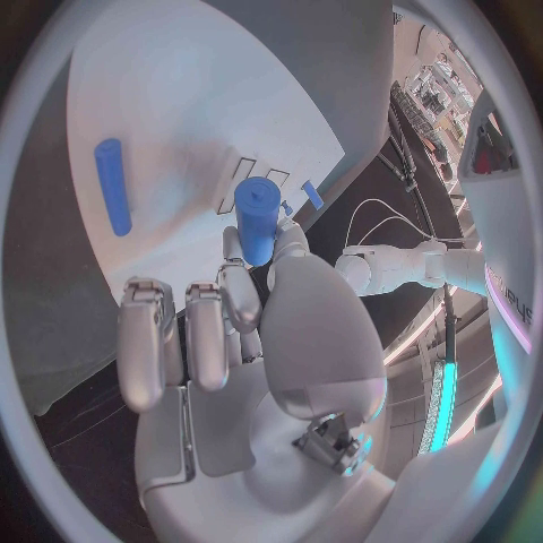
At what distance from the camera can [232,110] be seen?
0.078 meters

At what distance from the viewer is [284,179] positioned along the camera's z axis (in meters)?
0.156

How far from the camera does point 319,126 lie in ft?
0.475

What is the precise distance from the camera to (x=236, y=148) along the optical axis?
108 millimetres

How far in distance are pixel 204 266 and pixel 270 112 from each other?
19.4 cm

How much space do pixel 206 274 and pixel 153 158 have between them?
0.680ft

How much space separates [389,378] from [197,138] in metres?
3.513

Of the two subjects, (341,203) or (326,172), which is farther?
(341,203)

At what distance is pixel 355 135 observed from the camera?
220mm

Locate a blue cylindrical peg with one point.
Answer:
(257, 221)

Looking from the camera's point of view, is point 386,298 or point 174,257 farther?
point 386,298

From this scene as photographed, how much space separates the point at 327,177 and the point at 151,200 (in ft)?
1.131

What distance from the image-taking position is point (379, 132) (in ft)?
0.938

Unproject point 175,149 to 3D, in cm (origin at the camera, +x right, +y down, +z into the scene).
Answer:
(-5.6, -6.1, 7.5)

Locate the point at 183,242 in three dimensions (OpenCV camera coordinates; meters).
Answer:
(-0.090, -0.025, 0.152)

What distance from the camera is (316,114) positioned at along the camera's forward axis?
0.415 ft

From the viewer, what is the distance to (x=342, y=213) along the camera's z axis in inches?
25.42
